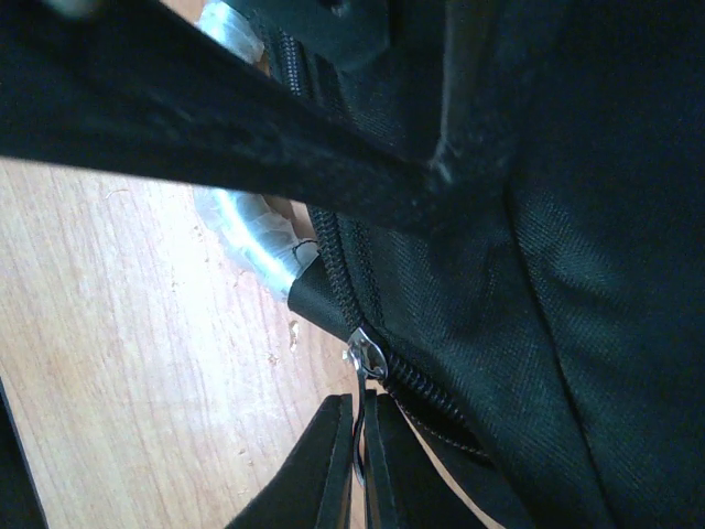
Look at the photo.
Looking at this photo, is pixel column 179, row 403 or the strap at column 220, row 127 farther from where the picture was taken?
pixel column 179, row 403
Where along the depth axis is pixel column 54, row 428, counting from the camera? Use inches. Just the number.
6.4
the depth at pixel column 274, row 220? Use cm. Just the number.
14.4
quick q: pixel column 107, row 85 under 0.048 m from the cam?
yes
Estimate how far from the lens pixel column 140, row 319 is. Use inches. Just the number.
6.3
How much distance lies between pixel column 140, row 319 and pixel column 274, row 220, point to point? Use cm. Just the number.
6.5
